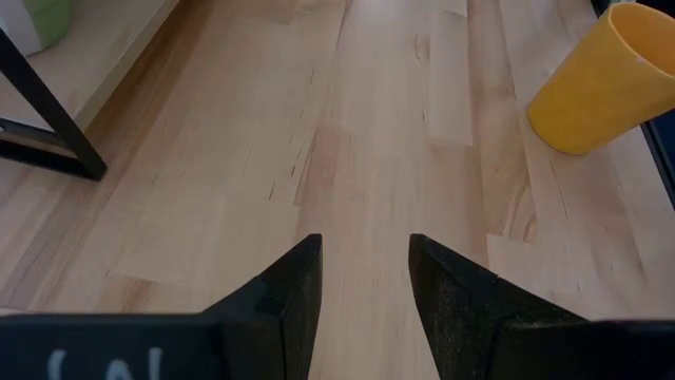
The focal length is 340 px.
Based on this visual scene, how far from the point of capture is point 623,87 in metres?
0.24

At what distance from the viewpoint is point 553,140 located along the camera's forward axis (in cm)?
30.8

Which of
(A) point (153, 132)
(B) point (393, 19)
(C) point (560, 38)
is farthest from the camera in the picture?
(C) point (560, 38)

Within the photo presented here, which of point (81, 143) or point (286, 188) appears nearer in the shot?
point (81, 143)

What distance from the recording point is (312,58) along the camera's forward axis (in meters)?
0.30

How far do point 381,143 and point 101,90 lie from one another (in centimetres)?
18.5

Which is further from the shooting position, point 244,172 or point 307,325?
point 244,172

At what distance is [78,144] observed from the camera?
18.0 centimetres

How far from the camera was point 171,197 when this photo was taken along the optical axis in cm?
21.4

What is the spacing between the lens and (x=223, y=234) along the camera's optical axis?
21.0 cm

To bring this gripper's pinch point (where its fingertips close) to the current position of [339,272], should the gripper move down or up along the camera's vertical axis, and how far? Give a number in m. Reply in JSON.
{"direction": "down", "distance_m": 0.031}

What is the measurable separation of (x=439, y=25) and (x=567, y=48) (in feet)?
0.55

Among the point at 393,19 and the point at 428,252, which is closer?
the point at 428,252

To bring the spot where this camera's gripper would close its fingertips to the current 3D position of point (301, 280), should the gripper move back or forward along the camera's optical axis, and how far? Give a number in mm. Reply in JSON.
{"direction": "back", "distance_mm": 36}

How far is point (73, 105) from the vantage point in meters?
0.18

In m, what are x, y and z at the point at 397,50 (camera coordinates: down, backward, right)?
(-0.138, -0.329, 0.055)

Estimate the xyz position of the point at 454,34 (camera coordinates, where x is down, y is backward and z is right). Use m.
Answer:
(-0.170, -0.362, 0.122)

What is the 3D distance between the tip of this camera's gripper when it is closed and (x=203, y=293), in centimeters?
12.6

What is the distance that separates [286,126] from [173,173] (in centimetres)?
8.6

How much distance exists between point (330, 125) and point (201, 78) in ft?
0.34

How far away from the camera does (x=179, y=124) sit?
23.9 cm

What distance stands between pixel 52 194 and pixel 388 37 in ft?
0.98

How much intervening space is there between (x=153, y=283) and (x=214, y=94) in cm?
14.3

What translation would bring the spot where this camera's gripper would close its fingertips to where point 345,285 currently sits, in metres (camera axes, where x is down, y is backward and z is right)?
(0.038, -0.103, -0.007)

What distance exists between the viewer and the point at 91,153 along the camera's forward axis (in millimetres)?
191

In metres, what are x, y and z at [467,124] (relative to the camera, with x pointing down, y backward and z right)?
(-0.062, -0.302, 0.114)

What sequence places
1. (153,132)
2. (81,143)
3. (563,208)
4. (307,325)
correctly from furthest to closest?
(563,208), (153,132), (81,143), (307,325)
